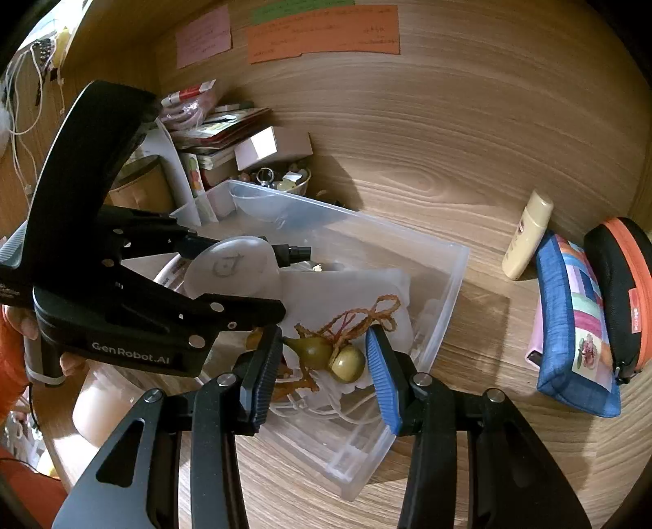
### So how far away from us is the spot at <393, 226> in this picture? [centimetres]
17.9 cm.

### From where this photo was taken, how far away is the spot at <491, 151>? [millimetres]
201 mm, roughly.

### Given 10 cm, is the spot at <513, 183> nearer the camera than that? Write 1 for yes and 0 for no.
0

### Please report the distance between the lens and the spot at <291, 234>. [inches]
10.3 in from the camera.

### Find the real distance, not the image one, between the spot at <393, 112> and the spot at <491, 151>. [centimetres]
Somewhere around 11.7 cm.

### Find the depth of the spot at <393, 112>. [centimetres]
Roughly 23.1 cm from the viewpoint.

